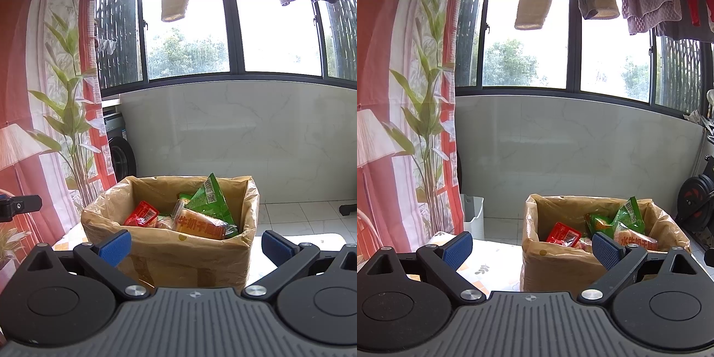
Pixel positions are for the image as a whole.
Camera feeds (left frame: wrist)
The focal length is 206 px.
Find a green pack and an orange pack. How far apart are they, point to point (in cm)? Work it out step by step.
Green pack: pixel (211, 200), depth ≈ 37.9 cm
Orange pack: pixel (201, 226), depth ≈ 32.2 cm
Difference in the image plane ≈ 4.2 cm
Depth difference = 37.9 - 32.2 = 5.7 cm
Total distance = √(difference in the image plane² + depth difference²) = √(4.2² + 5.7²) = 7.1 cm
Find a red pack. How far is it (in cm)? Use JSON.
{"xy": [142, 214], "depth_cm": 43.1}
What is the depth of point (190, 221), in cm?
32.6
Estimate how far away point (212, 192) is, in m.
0.384
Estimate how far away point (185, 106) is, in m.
1.413
